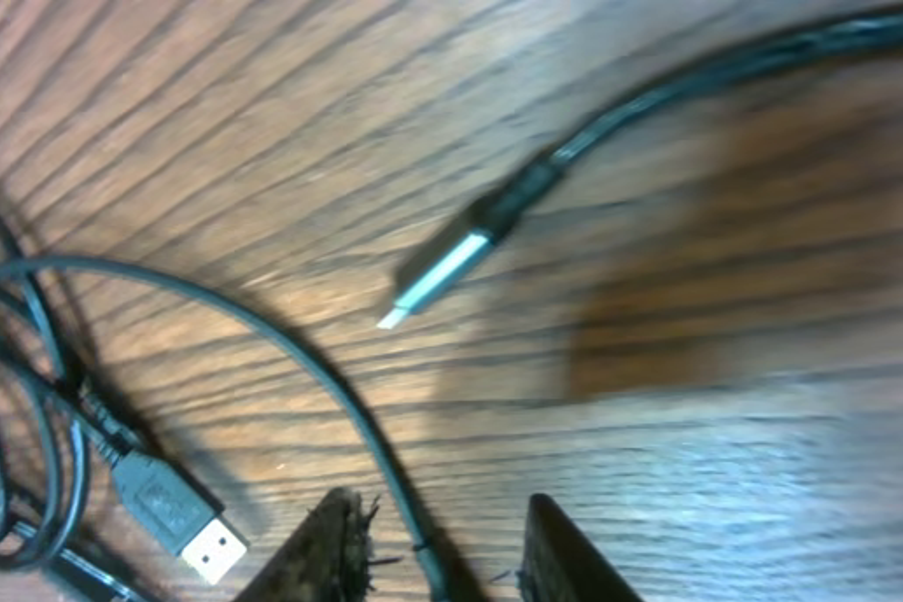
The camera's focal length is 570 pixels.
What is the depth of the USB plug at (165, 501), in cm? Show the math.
Actual span ≈ 4.6 cm
Edges: (122, 458), (230, 566)
Span in pixels = √((230 - 122)² + (566 - 458)²) = 153 px
Depth = focal length × actual span / span in pixels = 570 × 4.6 / 153 = 17.1 cm
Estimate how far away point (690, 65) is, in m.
0.085
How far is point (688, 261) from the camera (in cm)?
9.5
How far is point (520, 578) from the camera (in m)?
0.133
